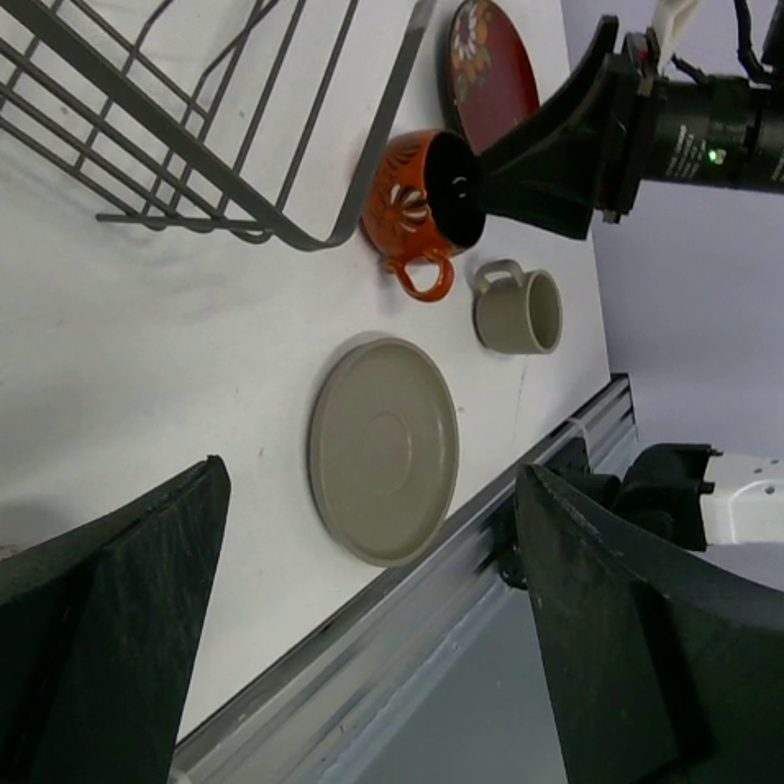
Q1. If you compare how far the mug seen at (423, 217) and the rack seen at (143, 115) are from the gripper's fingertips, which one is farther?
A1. the mug

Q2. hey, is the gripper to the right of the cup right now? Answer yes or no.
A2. no

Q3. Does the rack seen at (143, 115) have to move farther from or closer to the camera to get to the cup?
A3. farther

